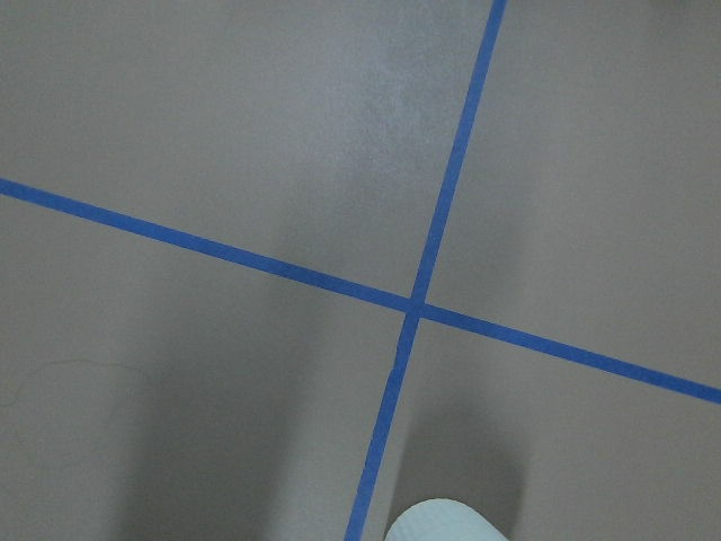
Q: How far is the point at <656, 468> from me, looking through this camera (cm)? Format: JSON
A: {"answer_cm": 34.0}
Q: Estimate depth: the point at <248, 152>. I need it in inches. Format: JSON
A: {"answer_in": 13.8}
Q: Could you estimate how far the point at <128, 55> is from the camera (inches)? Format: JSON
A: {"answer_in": 13.9}
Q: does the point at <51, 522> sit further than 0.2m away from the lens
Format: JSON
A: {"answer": true}
